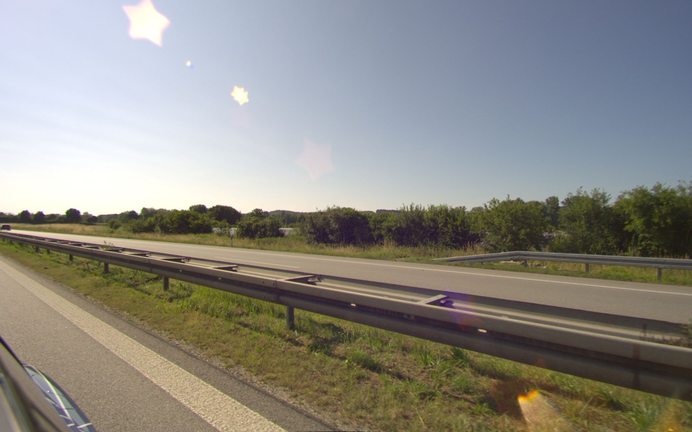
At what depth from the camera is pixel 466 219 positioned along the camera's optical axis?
27.5 m

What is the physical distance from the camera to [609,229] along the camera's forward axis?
20.3 m

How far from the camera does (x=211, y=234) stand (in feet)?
166

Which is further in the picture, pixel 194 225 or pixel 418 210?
pixel 194 225

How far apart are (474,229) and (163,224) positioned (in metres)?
48.1

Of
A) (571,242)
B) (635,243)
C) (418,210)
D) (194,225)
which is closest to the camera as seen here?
(635,243)

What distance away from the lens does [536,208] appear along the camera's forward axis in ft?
73.4

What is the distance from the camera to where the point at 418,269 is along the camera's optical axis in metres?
13.8

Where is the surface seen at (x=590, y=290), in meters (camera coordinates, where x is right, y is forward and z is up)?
(6.49, 9.36, -1.91)

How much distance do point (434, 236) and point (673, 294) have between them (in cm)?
1906

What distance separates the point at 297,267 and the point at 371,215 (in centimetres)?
2192

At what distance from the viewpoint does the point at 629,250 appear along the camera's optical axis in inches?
753

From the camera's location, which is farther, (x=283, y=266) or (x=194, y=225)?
(x=194, y=225)

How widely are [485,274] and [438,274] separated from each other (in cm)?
166

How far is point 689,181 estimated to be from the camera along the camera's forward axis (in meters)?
18.2

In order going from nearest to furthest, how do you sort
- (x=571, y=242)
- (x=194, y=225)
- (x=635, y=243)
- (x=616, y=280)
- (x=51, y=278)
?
1. (x=51, y=278)
2. (x=616, y=280)
3. (x=635, y=243)
4. (x=571, y=242)
5. (x=194, y=225)

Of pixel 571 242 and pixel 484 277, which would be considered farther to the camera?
pixel 571 242

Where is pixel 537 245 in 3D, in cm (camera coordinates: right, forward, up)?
(1257, 2289, -190)

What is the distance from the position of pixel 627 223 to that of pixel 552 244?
3944 mm

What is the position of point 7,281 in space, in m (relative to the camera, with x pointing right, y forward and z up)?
(-8.45, 9.13, -1.65)

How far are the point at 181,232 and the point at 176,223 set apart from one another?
11.5ft

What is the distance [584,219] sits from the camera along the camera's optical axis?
68.0 feet

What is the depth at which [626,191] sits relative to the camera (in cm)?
1935
